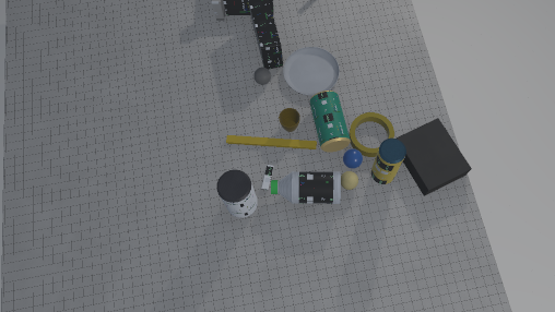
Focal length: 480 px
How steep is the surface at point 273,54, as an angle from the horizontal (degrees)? 90°
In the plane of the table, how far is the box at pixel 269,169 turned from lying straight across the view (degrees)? 78°
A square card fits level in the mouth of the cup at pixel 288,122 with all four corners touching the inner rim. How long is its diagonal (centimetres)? 4.3 cm
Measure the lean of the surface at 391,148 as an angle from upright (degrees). 90°
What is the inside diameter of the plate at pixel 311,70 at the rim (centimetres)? 12.8 cm
